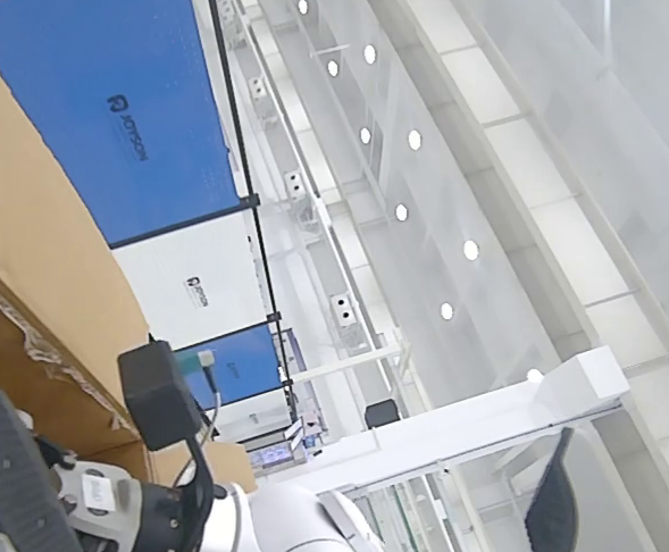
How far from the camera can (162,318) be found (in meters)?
3.863

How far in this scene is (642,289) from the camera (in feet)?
16.816

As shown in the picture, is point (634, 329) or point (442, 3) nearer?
point (634, 329)

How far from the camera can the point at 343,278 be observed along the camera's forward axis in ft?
25.856

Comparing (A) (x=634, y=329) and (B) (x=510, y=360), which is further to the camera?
(B) (x=510, y=360)

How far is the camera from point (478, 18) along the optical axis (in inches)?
268.26

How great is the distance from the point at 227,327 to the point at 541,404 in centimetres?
304.0

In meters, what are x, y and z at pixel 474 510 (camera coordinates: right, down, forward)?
(1.819, 2.956, 6.630)

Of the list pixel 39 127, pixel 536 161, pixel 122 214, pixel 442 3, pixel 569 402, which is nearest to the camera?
pixel 39 127

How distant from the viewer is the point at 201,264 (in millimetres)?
3507

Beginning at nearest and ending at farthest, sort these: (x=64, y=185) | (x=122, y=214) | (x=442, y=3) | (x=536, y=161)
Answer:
(x=64, y=185)
(x=122, y=214)
(x=536, y=161)
(x=442, y=3)

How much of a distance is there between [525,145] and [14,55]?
495.9 centimetres

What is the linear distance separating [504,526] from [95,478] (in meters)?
7.218

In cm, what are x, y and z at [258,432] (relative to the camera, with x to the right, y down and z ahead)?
(-78.4, 162.1, 553.0)

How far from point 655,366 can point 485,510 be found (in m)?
2.906

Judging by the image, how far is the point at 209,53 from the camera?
2559 millimetres

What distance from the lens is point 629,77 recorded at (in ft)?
17.421

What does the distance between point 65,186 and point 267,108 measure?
8.573 meters

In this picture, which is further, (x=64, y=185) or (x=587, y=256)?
(x=587, y=256)

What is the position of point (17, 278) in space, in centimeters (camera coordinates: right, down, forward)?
(-17.5, -0.1, 29.2)

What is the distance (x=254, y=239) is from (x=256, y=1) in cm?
697.4

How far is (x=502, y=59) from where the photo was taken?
649.5cm

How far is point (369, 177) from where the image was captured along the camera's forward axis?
8.550 meters
